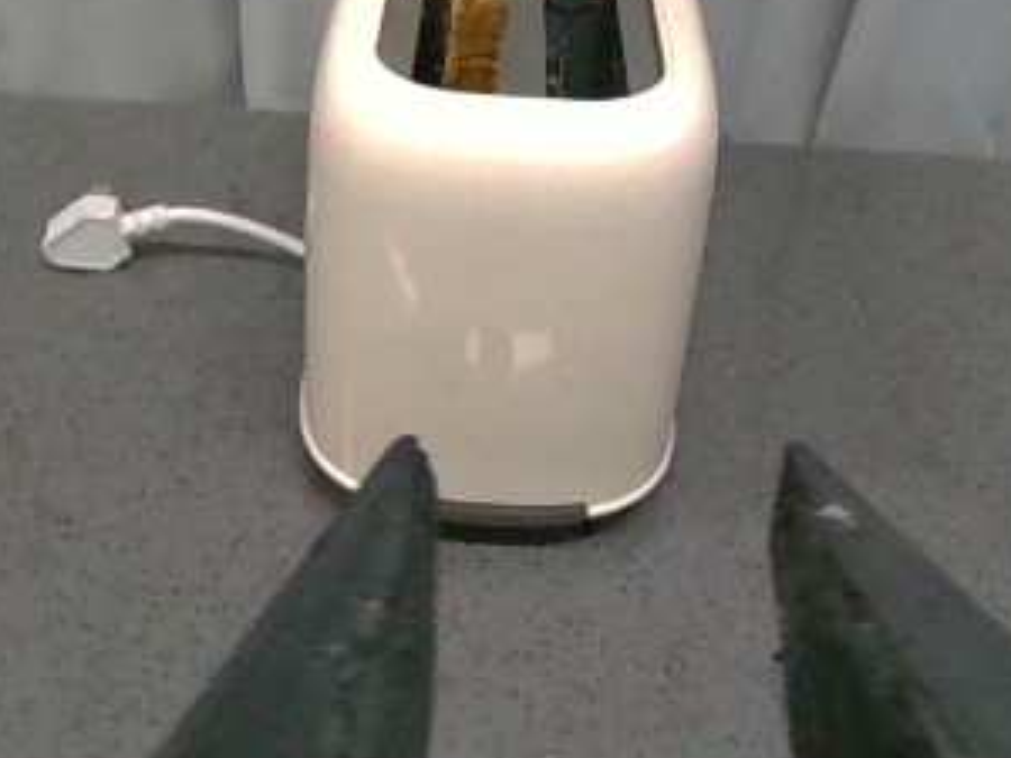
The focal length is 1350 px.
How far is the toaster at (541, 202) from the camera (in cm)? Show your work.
True size ≈ 12.1 cm
Opposite edges: (307, 190), (704, 211)
Apparent size = √((704 − 307)² + (211 − 190)²) = 398 px
Distance = focal length × true size ÷ apparent size = 1350 × 12.1 ÷ 398 = 41.0 cm
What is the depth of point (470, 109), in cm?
38.9
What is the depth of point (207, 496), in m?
0.48
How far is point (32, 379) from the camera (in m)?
0.53
